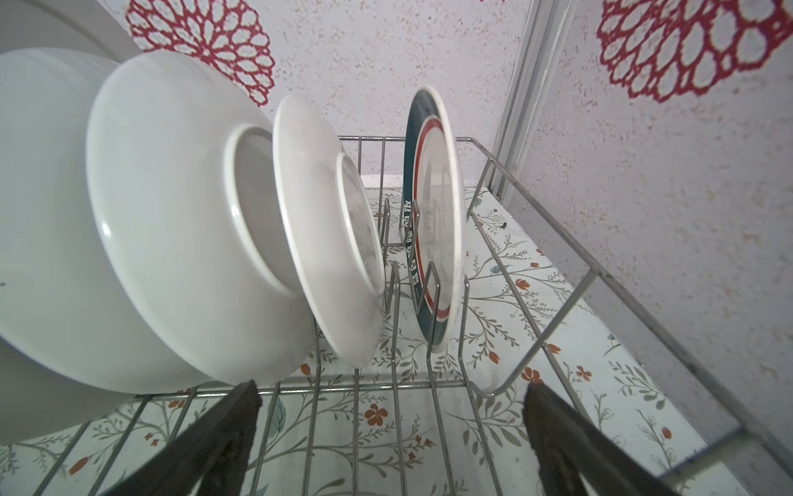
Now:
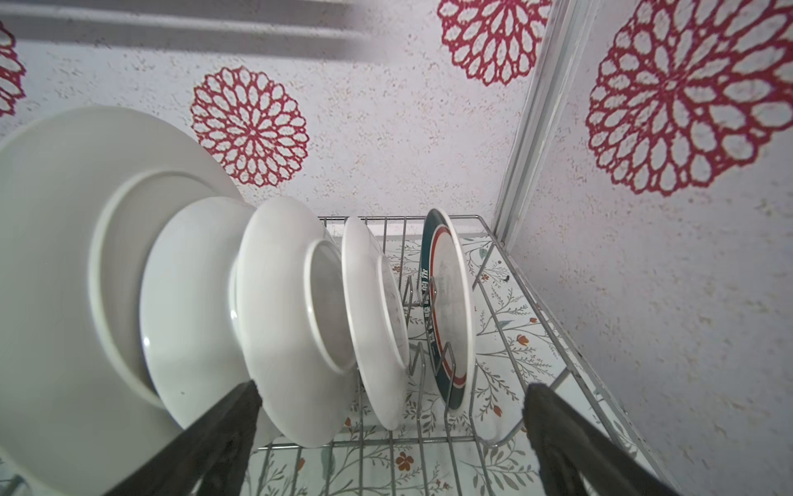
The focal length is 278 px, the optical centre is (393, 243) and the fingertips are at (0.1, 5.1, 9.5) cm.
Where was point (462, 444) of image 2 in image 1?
[450, 391]
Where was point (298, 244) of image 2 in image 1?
[215, 125]
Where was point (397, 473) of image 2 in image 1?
[365, 428]
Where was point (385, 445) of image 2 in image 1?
[352, 395]
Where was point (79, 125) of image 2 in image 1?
out of view
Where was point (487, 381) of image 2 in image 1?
[481, 326]
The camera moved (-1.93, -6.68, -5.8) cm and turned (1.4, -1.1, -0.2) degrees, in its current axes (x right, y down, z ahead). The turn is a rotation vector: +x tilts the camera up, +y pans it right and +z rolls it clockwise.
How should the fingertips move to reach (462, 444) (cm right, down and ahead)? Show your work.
In image 1: (450, 391)
Lens distortion: small, but non-square pixels can throw off triangulation
Depth ≈ 26.6 cm
Right of the camera ≈ 6.7 cm
Down from the camera ≈ 18.0 cm
Offset = (right, down, depth) − fingertips = (6.7, 18.0, 26.6) − (0.1, 5.1, 9.5) = (6.6, 12.9, 17.1) cm
Between the fingers? no
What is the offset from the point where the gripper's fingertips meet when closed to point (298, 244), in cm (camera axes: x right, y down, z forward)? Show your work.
In image 1: (215, 125)
Lens distortion: small
Without the rotation = (215, 125) rotated by (-1.4, 1.1, 0.2) degrees = (225, 134)
Disparity in y = 134 − 244 = -110 px
Pixels from centre = 134 − 243 = -109 px
Depth = (focal length × move down − pixels from centre × move ahead) ÷ disparity = (278 × (-6.68) − (-109) × (-5.8)) ÷ (-110) = (-1857.04 − 632.2) ÷ (-110) = -2489.24 ÷ (-110) = 22.6 cm
Right of the camera = (x − centre x) × depth ÷ focal length = (298 − 393) × 22.6 ÷ 278 = -7.7 cm
Down from the camera = (y − centre y) × depth ÷ focal length = (244 − 243) × 22.6 ÷ 278 = 0.1 cm
Offset = (right, down, depth) − fingertips = (-7.7, 0.1, 22.6) − (0.1, 5.1, 9.5) = (-7.8, -5.0, 13.1) cm
Between the fingers? no
